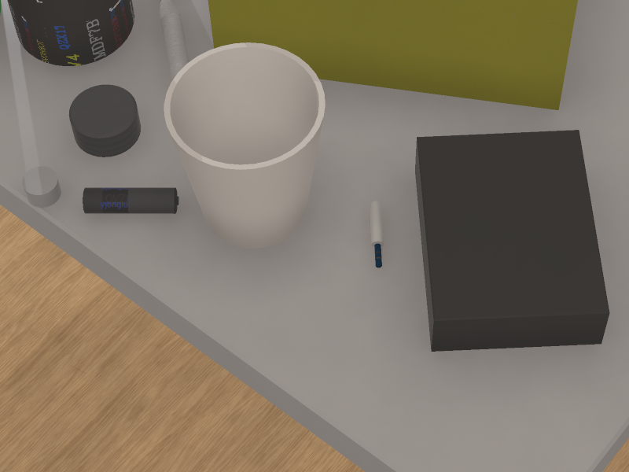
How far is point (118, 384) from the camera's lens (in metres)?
1.61

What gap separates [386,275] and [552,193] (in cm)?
9.7

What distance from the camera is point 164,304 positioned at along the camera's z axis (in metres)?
0.80

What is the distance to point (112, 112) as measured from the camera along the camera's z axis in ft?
2.76

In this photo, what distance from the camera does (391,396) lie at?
76.3cm

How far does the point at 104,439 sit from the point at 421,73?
0.82 metres

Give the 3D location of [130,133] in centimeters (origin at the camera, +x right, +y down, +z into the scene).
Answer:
(-10.2, -5.7, 84.4)

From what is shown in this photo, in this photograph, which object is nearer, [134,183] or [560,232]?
[560,232]

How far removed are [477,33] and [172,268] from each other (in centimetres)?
20.8

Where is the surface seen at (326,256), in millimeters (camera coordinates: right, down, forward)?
(7, 11, 810)

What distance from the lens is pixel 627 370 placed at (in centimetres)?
76.8

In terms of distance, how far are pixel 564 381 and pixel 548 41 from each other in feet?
0.61

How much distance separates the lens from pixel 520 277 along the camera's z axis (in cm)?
76.2

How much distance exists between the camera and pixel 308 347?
780 millimetres

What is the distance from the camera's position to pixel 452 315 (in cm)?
75.1

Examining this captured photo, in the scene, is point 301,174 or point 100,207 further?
point 100,207
